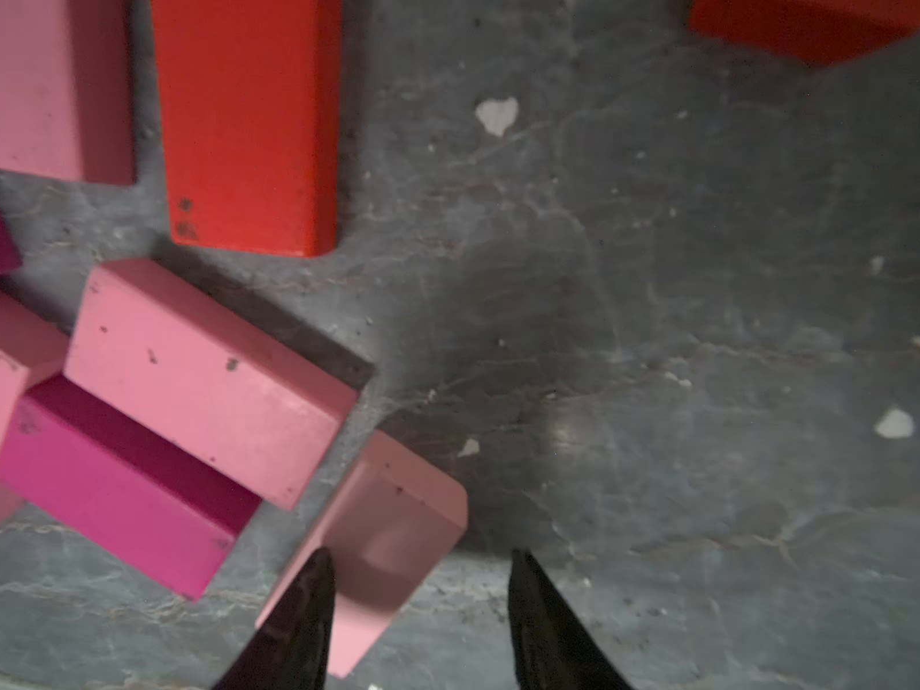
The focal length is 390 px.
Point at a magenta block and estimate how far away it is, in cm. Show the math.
Position in the image: (123, 489)
Endpoints: (12, 419), (229, 552)
Apparent size = √((229 - 12)² + (552 - 419)²) = 255 px
Actual size ≈ 6.2 cm
Distance from the camera = focal length × actual size / apparent size = 390 × 6.2 / 255 = 9.5 cm
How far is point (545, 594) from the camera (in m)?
0.08
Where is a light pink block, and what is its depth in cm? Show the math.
Position in the image: (397, 525)
Endpoints: (314, 525), (414, 591)
Apparent size = √((414 - 314)² + (591 - 525)²) = 120 px
Actual size ≈ 3.1 cm
Distance from the camera = focal length × actual size / apparent size = 390 × 3.1 / 120 = 10.1 cm
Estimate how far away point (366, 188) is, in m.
0.09
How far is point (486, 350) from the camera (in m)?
0.10
